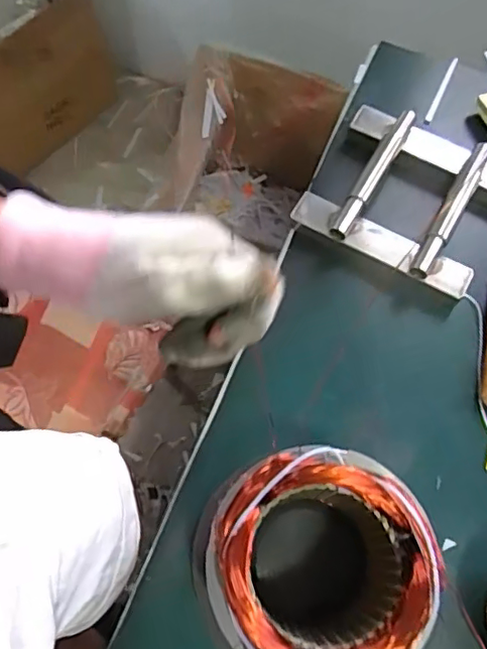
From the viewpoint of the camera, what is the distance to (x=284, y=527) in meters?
0.522

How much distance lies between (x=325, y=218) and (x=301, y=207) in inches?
1.09

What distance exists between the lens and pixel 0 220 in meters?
0.263

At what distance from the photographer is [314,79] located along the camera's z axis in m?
1.109

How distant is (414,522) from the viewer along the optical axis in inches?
15.21

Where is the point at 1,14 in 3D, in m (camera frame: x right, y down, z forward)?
(-0.535, -0.685, 1.274)

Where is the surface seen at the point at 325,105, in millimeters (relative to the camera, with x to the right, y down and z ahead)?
(158, -425, 1128)

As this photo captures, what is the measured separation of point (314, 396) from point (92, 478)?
235mm

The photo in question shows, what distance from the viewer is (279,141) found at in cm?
123.7

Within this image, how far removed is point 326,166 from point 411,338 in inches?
9.89

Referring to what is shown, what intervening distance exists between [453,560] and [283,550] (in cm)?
15.3

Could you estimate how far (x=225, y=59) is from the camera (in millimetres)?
1116

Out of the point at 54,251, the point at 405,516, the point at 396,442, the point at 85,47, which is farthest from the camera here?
the point at 85,47

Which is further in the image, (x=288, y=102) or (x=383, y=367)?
(x=288, y=102)

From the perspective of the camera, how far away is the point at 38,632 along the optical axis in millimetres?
418

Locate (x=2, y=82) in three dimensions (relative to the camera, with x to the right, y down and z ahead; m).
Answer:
(-0.535, -0.537, 1.276)

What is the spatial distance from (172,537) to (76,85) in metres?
1.211

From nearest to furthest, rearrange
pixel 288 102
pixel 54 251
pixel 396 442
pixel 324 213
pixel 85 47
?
1. pixel 54 251
2. pixel 396 442
3. pixel 324 213
4. pixel 288 102
5. pixel 85 47

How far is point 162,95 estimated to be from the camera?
1.559 meters

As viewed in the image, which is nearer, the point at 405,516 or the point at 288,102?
the point at 405,516

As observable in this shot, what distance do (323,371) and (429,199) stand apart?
0.240 metres

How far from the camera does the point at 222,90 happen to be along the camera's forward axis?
1148 millimetres

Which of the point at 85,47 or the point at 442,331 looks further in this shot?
the point at 85,47
